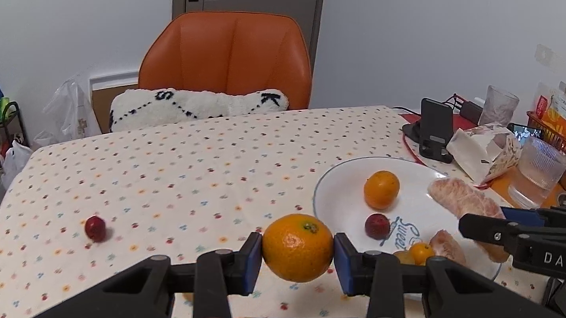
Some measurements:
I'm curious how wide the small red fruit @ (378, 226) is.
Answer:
For the small red fruit @ (378, 226), the width is 26 mm.
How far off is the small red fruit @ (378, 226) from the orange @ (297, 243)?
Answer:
The small red fruit @ (378, 226) lies at a distance from the orange @ (297, 243) of about 162 mm.
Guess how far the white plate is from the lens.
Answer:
The camera sees the white plate at a depth of 319 mm.
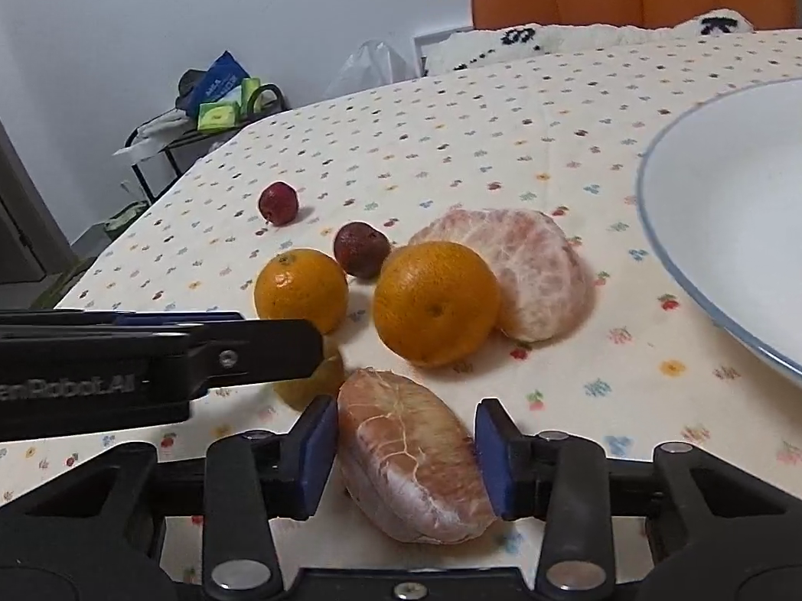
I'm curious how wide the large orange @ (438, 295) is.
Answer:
For the large orange @ (438, 295), the width is 43 mm.
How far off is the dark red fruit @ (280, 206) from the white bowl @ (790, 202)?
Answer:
The dark red fruit @ (280, 206) lies at a distance from the white bowl @ (790, 202) of about 268 mm.
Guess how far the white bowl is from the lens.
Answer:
The camera sees the white bowl at a depth of 199 mm.
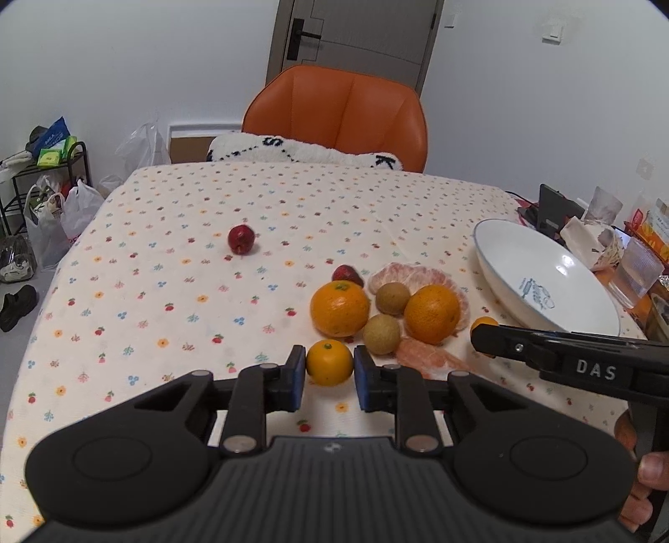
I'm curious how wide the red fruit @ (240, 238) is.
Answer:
For the red fruit @ (240, 238), the width is 23 mm.
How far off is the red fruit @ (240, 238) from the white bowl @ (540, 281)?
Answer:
The red fruit @ (240, 238) lies at a distance from the white bowl @ (540, 281) of about 336 mm.
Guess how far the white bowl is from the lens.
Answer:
The camera sees the white bowl at a depth of 316 mm.
